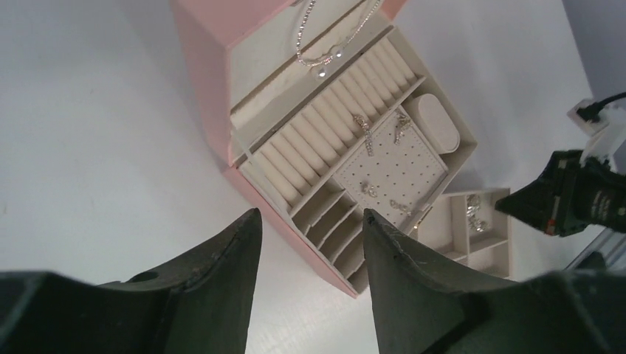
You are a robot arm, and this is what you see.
would sliding the box at 286,134 to the right take it further from the gripper? Answer in JSON. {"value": false}
For avoiding the jewelry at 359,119, which lateral direction is correct for the gripper? Answer in JSON. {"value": "left"}
Moving 0.07 metres along the pointing direction, do the gripper's fingertips overshoot the jewelry? Answer in JSON. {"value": false}
